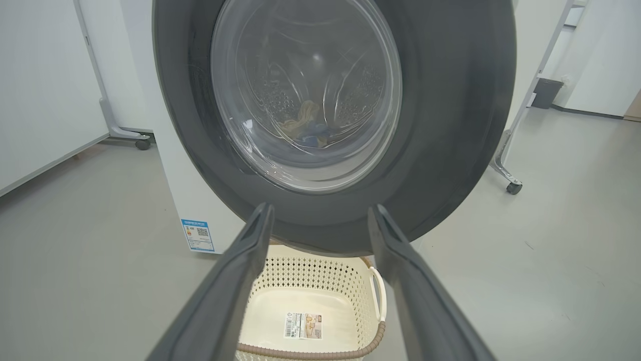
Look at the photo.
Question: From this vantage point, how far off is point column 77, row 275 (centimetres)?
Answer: 60.6 cm.

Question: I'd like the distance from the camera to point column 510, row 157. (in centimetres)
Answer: 144.4 cm.

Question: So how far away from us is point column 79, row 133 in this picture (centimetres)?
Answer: 104.2 cm.

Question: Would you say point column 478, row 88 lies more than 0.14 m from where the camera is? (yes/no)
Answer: Yes.

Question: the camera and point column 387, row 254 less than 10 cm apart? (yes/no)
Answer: Yes.

